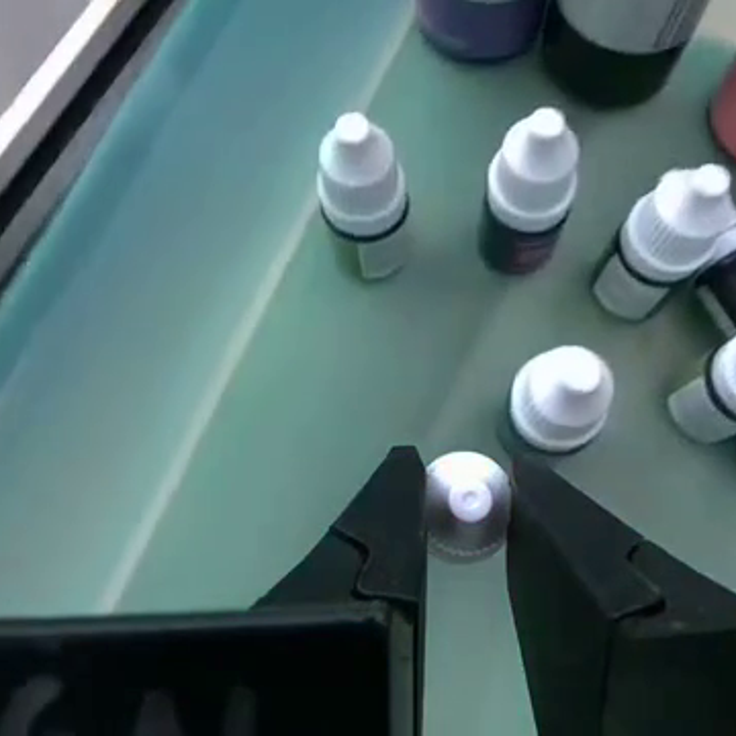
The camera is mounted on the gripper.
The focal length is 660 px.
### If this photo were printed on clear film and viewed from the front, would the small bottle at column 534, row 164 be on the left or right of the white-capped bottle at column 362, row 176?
right

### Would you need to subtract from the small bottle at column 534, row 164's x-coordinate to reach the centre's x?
yes

